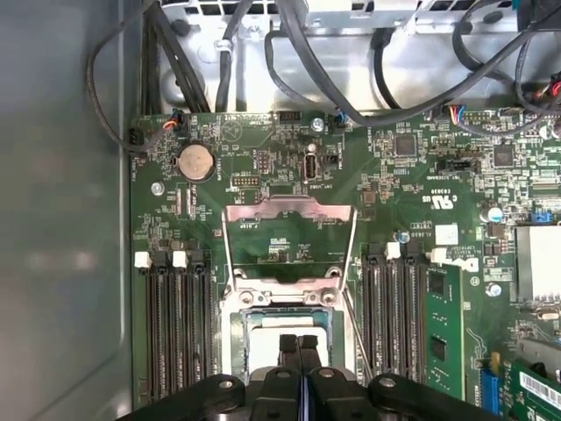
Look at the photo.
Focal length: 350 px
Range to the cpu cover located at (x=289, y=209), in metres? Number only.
0.199
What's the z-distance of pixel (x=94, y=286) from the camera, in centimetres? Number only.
16.8
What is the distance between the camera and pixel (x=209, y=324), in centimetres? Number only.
19.9
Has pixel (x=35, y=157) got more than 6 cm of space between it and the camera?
Yes
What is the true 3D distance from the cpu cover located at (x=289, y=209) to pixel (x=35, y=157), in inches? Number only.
4.8
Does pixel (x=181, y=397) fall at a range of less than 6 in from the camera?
Yes
